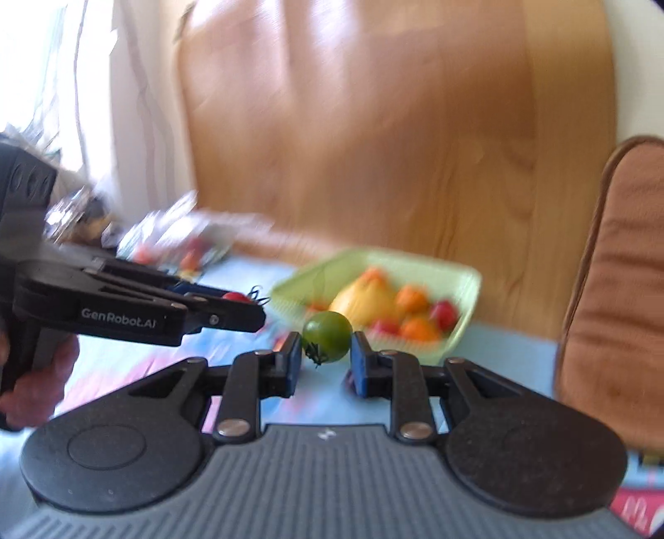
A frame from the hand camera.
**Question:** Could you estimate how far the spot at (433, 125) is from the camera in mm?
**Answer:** 280 millimetres

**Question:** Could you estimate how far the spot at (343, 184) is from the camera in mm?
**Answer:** 390 millimetres

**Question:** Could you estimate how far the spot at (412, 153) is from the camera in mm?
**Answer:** 310 millimetres

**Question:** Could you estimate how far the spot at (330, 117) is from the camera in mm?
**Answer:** 355 millimetres

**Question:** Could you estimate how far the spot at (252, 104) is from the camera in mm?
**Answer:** 437 millimetres

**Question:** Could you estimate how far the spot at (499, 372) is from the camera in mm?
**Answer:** 218 millimetres

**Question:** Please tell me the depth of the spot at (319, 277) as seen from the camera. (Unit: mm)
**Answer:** 331 millimetres

